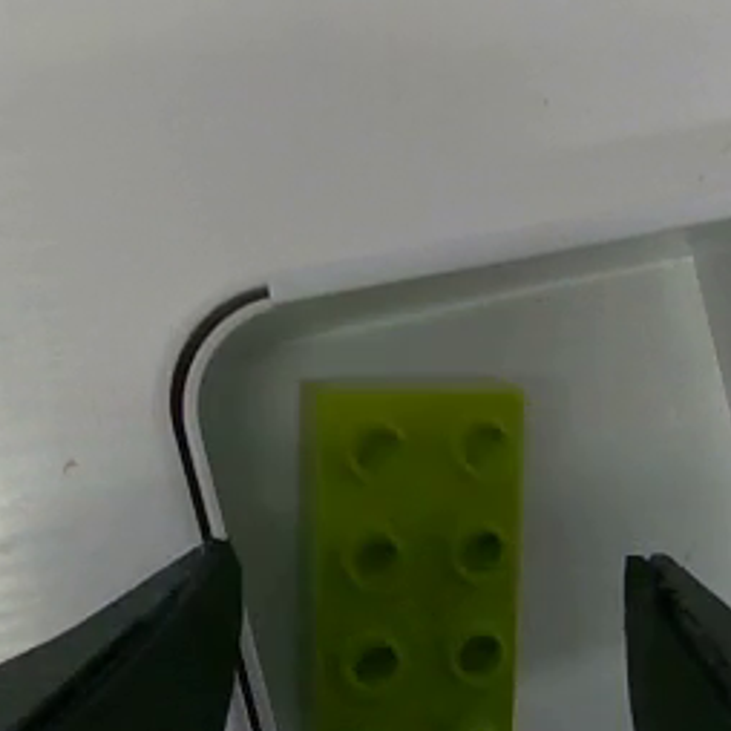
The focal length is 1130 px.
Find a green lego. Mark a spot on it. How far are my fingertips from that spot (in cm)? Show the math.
Where the fingertips would meet: at (429, 570), depth ≈ 14.9 cm
Green lego: at (415, 464), depth ≈ 18.3 cm
Forward = object depth - fingertip depth = 18.3 - 14.9 = 3.4 cm
Right of the fingertips ≈ -0.4 cm
Down from the fingertips ≈ -1.3 cm
Distance = sqrt(forward^2 + right^2 + down^2) = sqrt(3.4^2 + (-0.4)^2 + (-1.3)^2) = 3.7 cm
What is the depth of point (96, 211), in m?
0.197
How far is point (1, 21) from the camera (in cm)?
19.5
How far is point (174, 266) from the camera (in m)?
0.199
